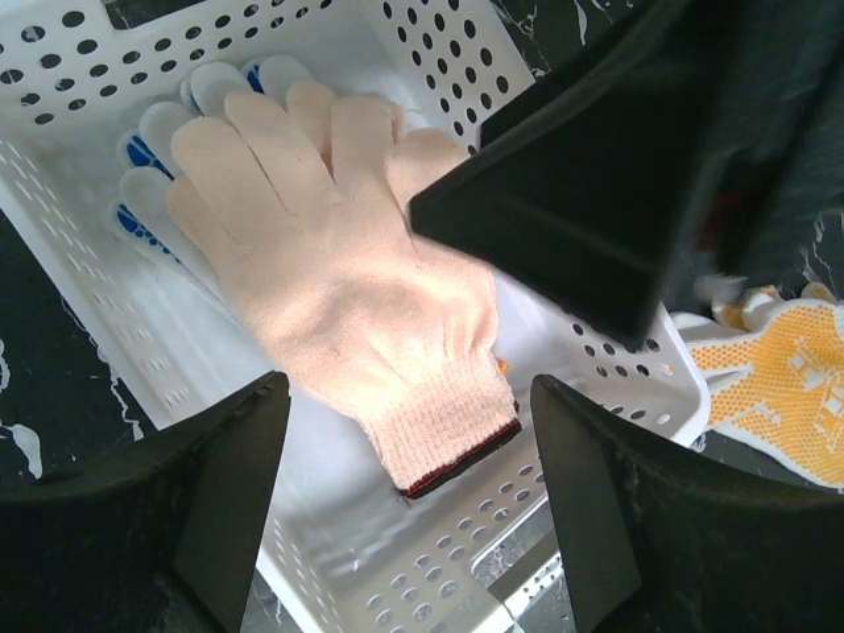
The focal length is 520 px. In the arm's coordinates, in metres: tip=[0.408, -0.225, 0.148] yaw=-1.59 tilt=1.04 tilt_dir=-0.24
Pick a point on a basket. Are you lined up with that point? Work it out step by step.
Basket: at (356, 559)
Going straight down, the gripper lands at: (338, 387)
Gap right in the image ≈ 0.022 m
Gap up in the image ≈ -0.090 m
Image right, in the arm's axes = (cos(yaw), sin(yaw)) = (cos(-1.59), sin(-1.59)) = (-0.019, -1.000)
Image up, in the arm's axes = (-sin(yaw), cos(yaw)) = (1.000, -0.019)
Move = gap right * image right + gap up * image up = 0.022 * (-0.019, -1.000) + (-0.090) * (1.000, -0.019) = (-0.090, -0.020) m
Target = tip + move = (0.408, -0.225) + (-0.090, -0.020) = (0.318, -0.245) m
Length of the move = sqrt((-0.090)^2 + (-0.020)^2) = 0.092 m
Lined up (within 0.02 m)? 0.092 >= 0.02, so no
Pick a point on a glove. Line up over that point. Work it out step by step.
Glove: at (376, 317)
Going straight down, the gripper lands at: (338, 387)
Gap right in the image ≈ 0.016 m
Gap up in the image ≈ 0.033 m
Image right, in the arm's axes = (cos(yaw), sin(yaw)) = (cos(-1.59), sin(-1.59)) = (-0.019, -1.000)
Image up, in the arm's axes = (-sin(yaw), cos(yaw)) = (1.000, -0.019)
Move = gap right * image right + gap up * image up = 0.016 * (-0.019, -1.000) + 0.033 * (1.000, -0.019) = (0.033, -0.017) m
Target = tip + move = (0.408, -0.225) + (0.033, -0.017) = (0.441, -0.242) m
Length of the move = sqrt(0.033^2 + (-0.017)^2) = 0.037 m
Lined up to begin with (within 0.02 m)? 0.037 >= 0.02, so no
